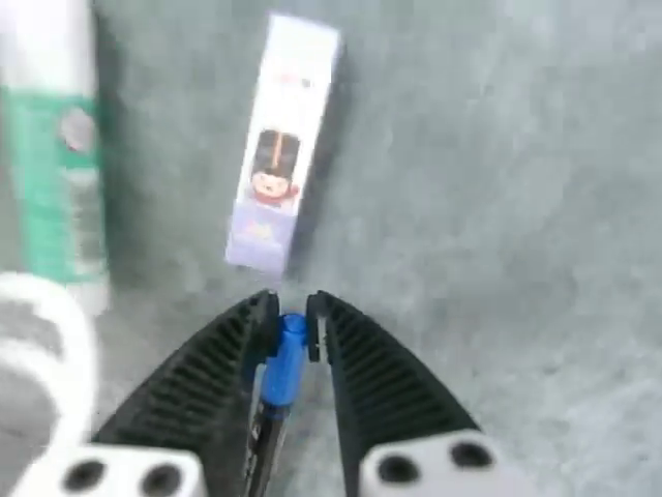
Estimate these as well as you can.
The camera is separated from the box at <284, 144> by 11.2 cm.
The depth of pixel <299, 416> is 16.2 cm.
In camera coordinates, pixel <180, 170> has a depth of 13.2 cm.
